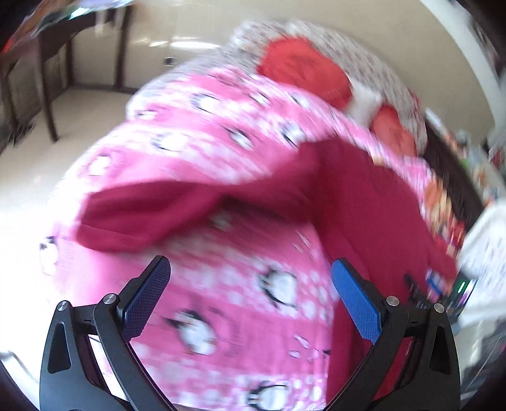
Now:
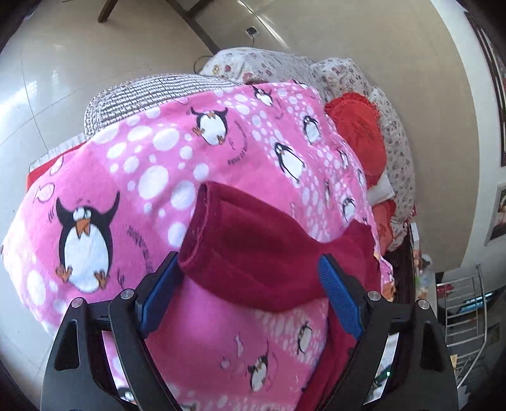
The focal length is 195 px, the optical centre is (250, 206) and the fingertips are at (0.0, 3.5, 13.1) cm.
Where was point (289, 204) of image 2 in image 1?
[159, 170]
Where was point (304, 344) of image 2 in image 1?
[286, 295]
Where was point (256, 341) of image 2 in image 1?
[171, 294]
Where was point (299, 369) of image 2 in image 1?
[298, 327]
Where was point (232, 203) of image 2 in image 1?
[100, 197]
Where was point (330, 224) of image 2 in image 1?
[265, 159]
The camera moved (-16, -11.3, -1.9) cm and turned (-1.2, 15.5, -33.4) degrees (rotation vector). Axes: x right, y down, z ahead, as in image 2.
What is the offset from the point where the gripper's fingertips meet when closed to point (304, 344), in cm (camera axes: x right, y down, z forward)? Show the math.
Match in image 1: (286, 295)
Lens distortion: too large to triangulate
Estimated depth: about 23.7 cm
Right of the camera: about 8.3 cm
Down from the camera: about 21.1 cm
Offset = (right, down, depth) - fingertips = (8.3, 21.1, 23.7) - (0.0, 3.5, 13.1) = (8.3, 17.6, 10.6) cm
Would the fingertips close on that exact spot? no
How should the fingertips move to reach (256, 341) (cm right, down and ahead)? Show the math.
Match in image 1: (171, 294)
Lens distortion: too large to triangulate
Estimated depth: about 15.8 cm
Right of the camera: about 0.6 cm
Down from the camera: about 13.1 cm
Offset = (right, down, depth) - fingertips = (0.6, 13.1, 15.8) - (0.0, 3.5, 13.1) = (0.6, 9.6, 2.7) cm
Would the fingertips close on that exact spot? no
